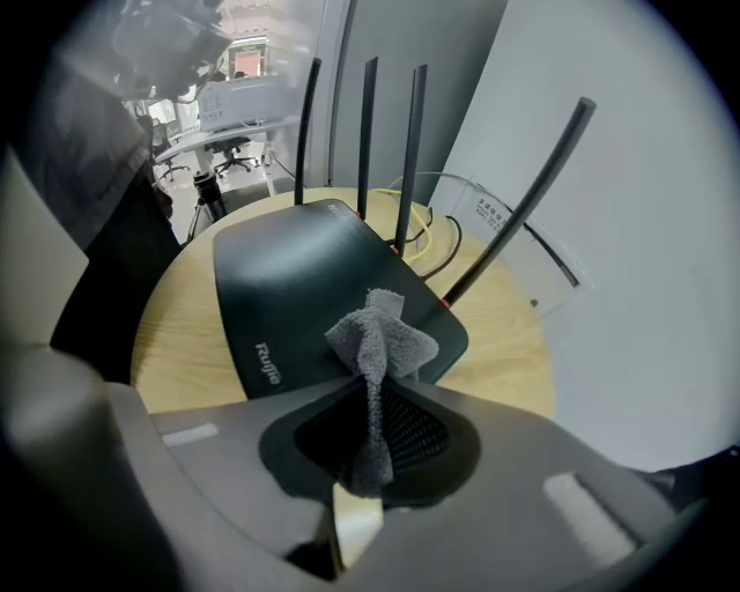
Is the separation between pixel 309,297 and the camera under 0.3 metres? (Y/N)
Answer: Y
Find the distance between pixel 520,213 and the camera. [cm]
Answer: 8.6 centimetres
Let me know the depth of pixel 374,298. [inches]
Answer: 4.7 inches
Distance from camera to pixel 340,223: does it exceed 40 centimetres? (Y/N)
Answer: N
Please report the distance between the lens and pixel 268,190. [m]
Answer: 0.697 metres
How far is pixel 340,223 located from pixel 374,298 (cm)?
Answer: 12.3 centimetres
